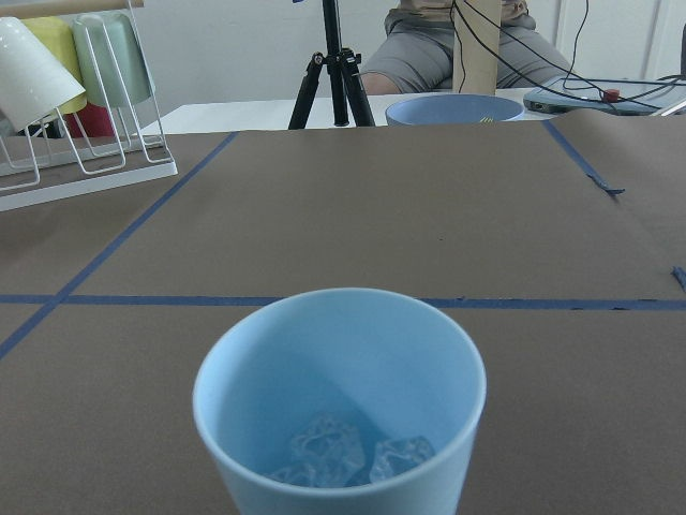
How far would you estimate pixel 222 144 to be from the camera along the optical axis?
63.2cm

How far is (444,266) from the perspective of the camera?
13.35 inches

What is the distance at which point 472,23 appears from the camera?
3.603 feet

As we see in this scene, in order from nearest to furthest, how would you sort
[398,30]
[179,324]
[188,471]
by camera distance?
[188,471] < [179,324] < [398,30]

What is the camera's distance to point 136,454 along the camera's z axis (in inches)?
8.73

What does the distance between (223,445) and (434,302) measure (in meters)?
0.189

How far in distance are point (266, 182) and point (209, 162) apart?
0.110 metres

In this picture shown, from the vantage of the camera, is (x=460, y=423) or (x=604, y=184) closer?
(x=460, y=423)

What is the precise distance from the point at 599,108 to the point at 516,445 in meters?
0.925

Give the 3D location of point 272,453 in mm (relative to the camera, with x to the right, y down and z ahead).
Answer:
(-24, 66, 170)

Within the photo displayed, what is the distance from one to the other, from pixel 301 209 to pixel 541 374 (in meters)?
0.257

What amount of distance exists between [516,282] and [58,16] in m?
0.508

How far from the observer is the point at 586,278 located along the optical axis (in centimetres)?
31.5

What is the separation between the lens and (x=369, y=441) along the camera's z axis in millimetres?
178

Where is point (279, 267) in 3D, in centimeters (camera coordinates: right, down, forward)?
(-4.6, 0.5, 35.5)

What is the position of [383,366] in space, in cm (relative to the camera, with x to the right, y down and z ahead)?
(1.4, 3.6, 17.1)

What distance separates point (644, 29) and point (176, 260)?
260.3 centimetres

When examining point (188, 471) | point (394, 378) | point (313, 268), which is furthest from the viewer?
point (313, 268)

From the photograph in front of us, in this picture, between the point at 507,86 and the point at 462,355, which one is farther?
the point at 507,86

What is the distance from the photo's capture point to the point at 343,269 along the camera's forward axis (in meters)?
0.346

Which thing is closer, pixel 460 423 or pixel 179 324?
pixel 460 423

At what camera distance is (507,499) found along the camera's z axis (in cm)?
19.0

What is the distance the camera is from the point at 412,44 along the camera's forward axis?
1.440 m
